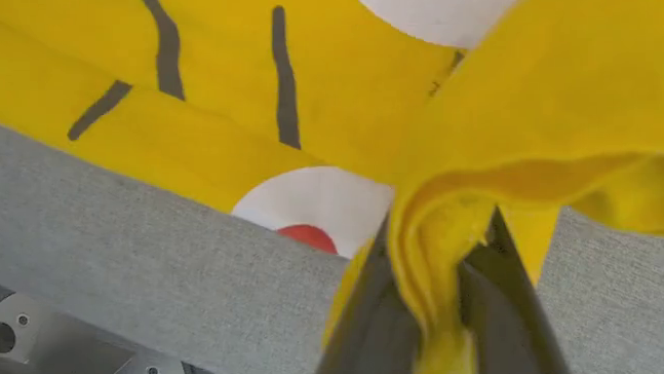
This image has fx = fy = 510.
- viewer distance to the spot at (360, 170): 174 mm.
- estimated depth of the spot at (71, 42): 181 mm.
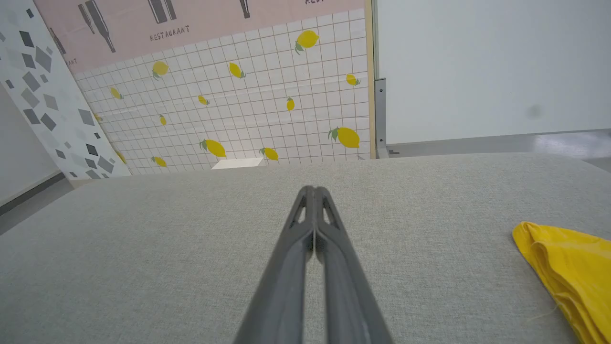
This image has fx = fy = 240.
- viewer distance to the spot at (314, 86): 843 mm.
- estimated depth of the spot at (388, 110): 1010 mm.
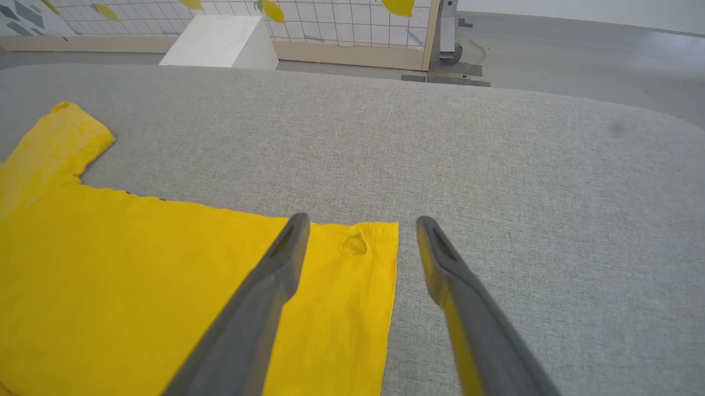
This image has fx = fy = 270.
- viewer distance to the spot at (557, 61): 789 mm.
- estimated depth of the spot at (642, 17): 693 mm.
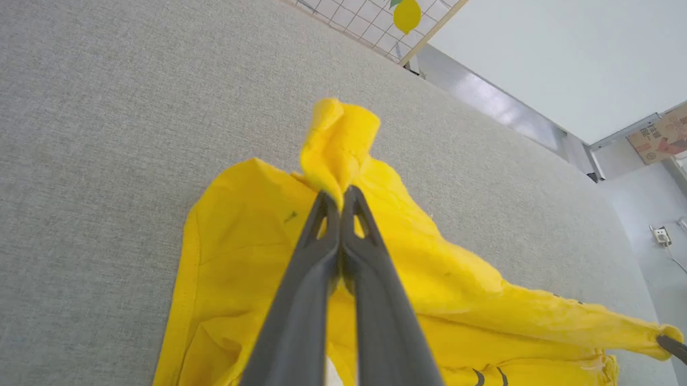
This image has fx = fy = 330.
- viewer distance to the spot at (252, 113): 263 mm.
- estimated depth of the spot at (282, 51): 313 mm.
